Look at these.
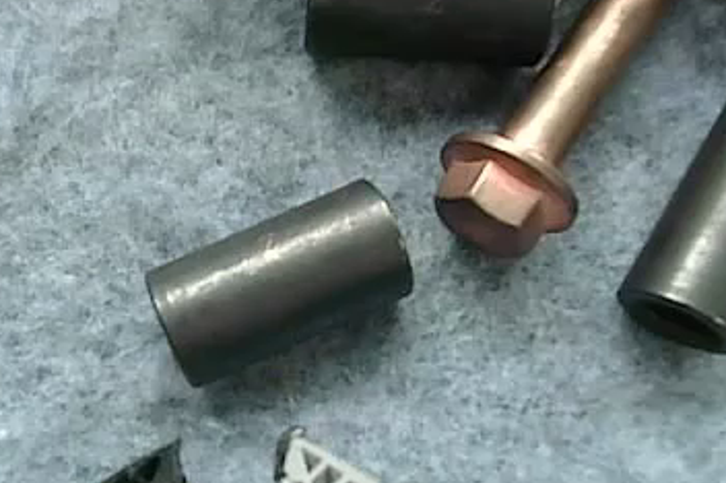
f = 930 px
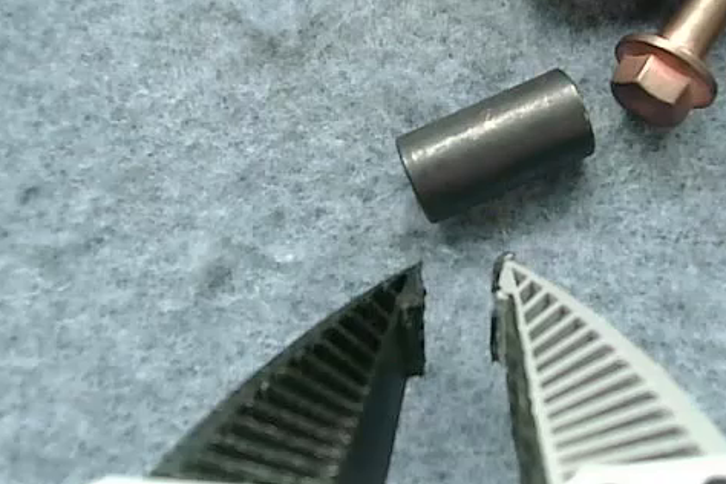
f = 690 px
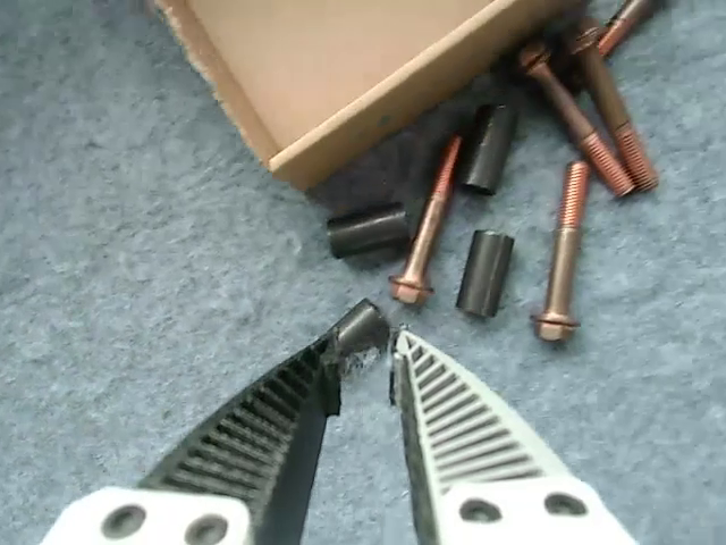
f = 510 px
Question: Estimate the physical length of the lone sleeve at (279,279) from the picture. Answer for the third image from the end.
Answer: approx. 34 mm

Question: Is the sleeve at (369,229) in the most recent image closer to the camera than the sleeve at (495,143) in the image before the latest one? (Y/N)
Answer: N

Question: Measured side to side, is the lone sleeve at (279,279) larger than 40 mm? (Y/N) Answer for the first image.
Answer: N

